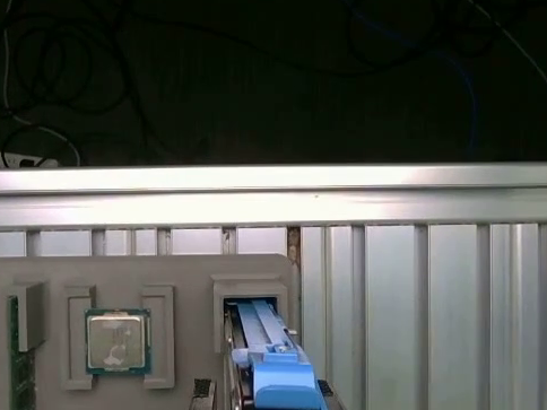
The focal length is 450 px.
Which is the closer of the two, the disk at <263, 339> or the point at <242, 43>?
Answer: disk at <263, 339>
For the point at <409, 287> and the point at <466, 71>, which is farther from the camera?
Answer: point at <466, 71>
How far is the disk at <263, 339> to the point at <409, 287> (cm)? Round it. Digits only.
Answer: 15
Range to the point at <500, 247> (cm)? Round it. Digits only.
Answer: 29
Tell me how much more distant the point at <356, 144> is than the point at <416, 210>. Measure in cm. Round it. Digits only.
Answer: 86
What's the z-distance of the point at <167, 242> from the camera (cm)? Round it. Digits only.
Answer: 27
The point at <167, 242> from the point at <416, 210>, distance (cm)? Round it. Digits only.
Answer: 16
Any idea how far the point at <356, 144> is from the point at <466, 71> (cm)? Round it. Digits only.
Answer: 33
